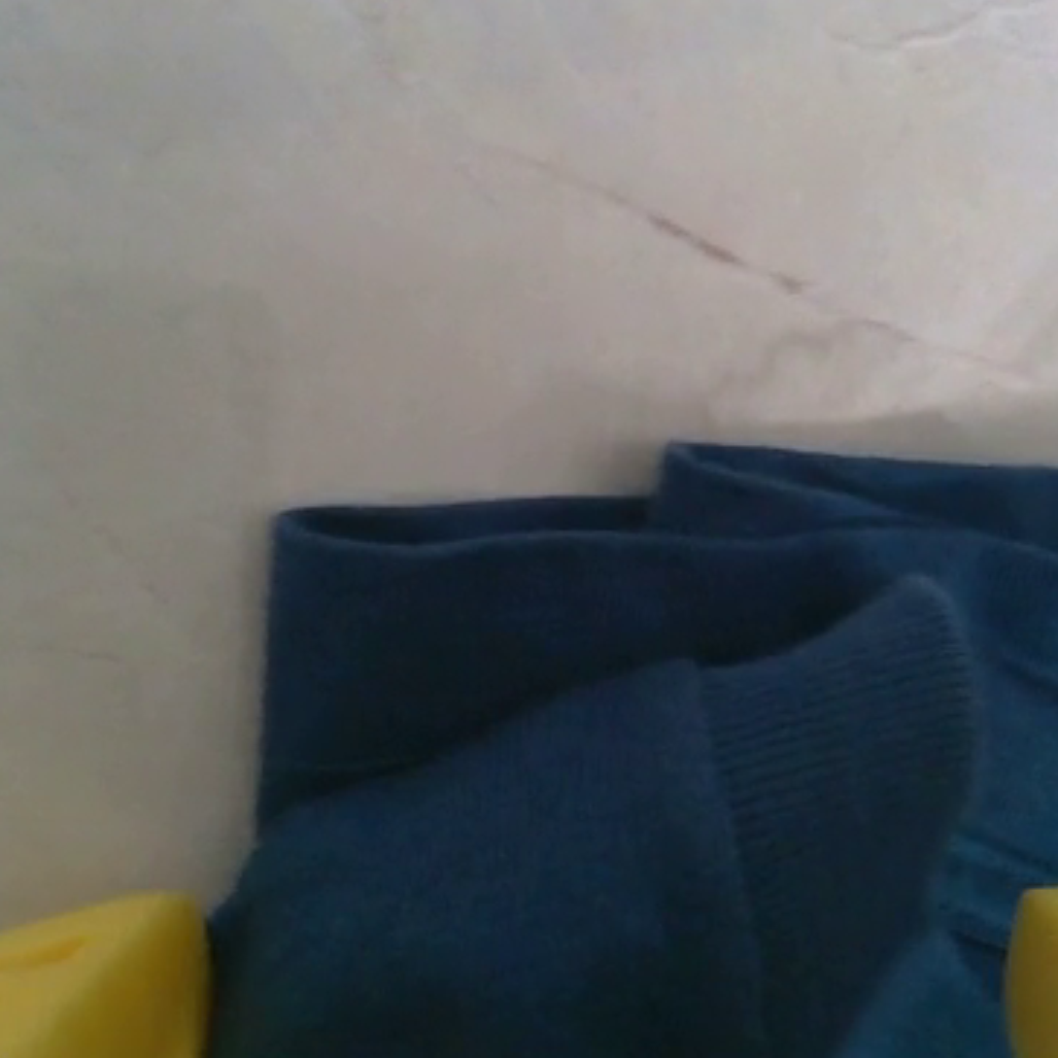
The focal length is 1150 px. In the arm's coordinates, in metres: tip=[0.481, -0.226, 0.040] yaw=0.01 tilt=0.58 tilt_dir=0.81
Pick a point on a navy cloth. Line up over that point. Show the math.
Navy cloth: pixel (645, 864)
Going straight down, the gripper lands at: (608, 952)
Gap right in the image ~ 0.001 m
Gap up in the image ~ 0.009 m
Image right, in the arm's axes = (cos(yaw), sin(yaw)) = (cos(0.01), sin(0.01)) = (1.000, 0.010)
Image up, in the arm's axes = (-sin(yaw), cos(yaw)) = (-0.010, 1.000)
Move = gap right * image right + gap up * image up = 0.001 * (1.000, 0.010) + 0.009 * (-0.010, 1.000) = (0.001, 0.009) m
Goal = tip + move = (0.481, -0.226) + (0.001, 0.009) = (0.482, -0.217) m
Length of the move = sqrt(0.001**2 + 0.009**2) = 0.009 m
Lined up already (within 0.02 m)? 0.009 < 0.02, so yes
